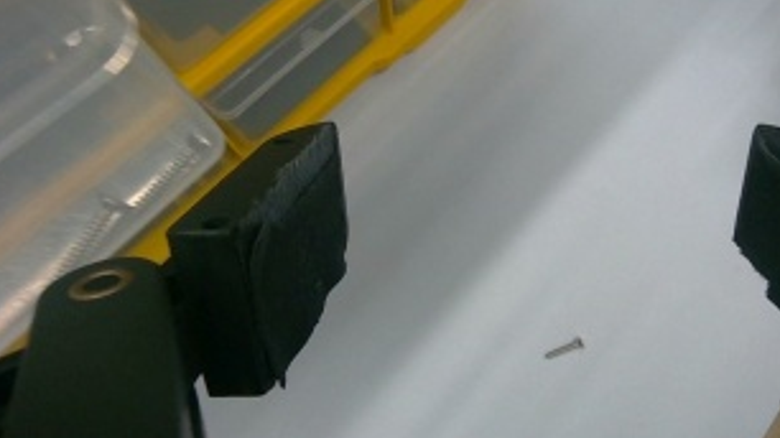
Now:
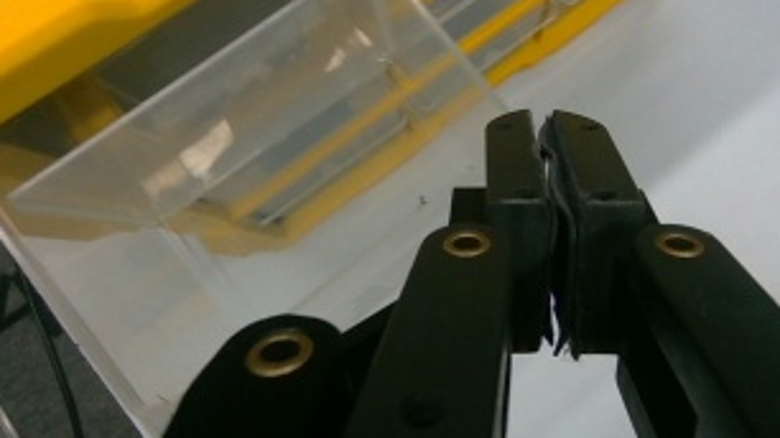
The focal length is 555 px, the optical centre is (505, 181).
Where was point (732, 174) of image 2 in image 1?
[650, 156]
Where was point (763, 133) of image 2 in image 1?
[675, 105]
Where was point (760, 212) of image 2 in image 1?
[690, 195]
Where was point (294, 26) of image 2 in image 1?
out of view
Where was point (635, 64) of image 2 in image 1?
[516, 49]
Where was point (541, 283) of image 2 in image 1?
on the gripper
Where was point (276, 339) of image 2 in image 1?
on the gripper
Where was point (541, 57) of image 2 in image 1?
[399, 52]
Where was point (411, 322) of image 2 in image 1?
on the gripper
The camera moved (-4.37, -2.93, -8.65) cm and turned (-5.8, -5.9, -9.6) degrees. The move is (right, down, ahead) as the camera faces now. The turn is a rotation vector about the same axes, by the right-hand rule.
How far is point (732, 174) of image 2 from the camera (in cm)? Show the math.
Match in image 1: (650, 156)
Lens distortion: small
With the camera's turn undone = (650, 156) rotated by (5.8, 5.9, 9.6) degrees = (721, 128)
Parallax in y = 128 − 174 = -46 px
Pixels from centre = 128 − 181 = -53 px
Depth = (focal length × move down − pixels from centre × move ahead) / parallax = (555 × (-2.93) − (-53) × (-8.65)) / (-46) = (-1626.15 − 458.45) / (-46) = -2084.6 / (-46) = 45.3 cm
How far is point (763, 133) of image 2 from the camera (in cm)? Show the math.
Match in image 1: (675, 105)
Lens distortion: small
With the camera's turn undone = (675, 105) rotated by (5.8, 5.9, 9.6) degrees = (759, 79)
Parallax in y = 79 − 133 = -54 px
Pixels from centre = 79 − 181 = -102 px
Depth = (focal length × move down − pixels from centre × move ahead) / parallax = (555 × (-2.93) − (-102) × (-8.65)) / (-54) = (-1626.15 − 882.3) / (-54) = -2508.45 / (-54) = 46.5 cm
